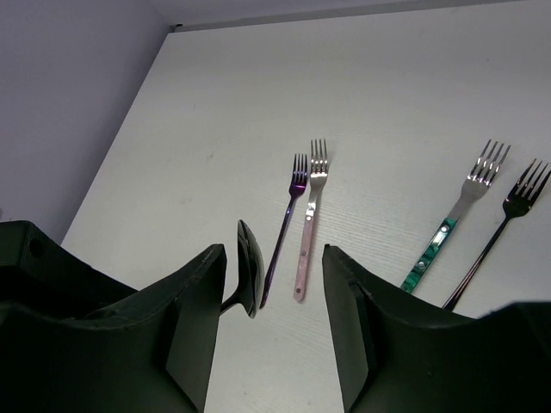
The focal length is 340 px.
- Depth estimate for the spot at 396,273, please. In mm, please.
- 375 millimetres
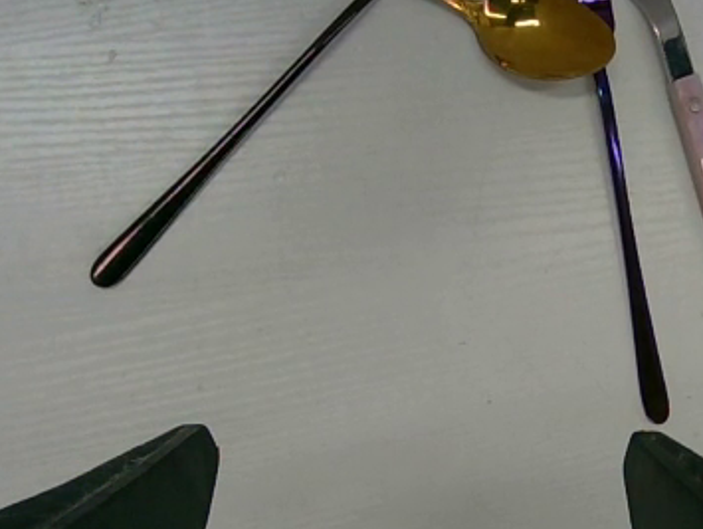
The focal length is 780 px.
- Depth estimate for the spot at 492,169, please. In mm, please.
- 306 millimetres
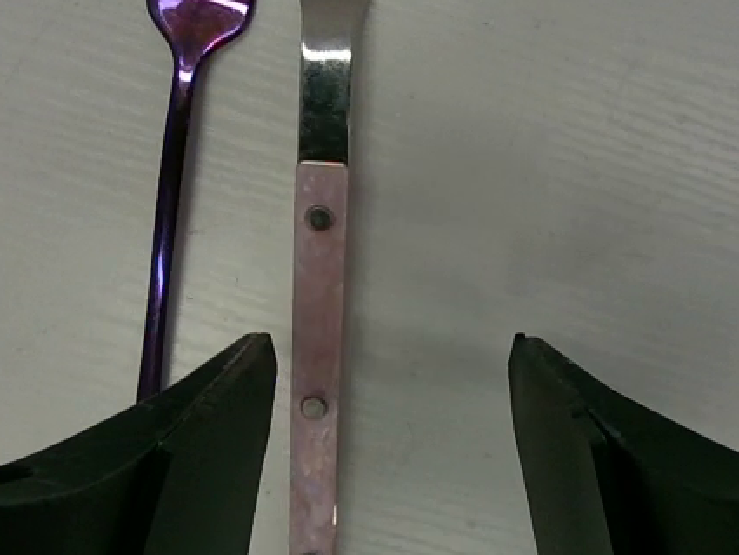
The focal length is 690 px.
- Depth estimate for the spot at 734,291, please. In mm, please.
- 154 millimetres
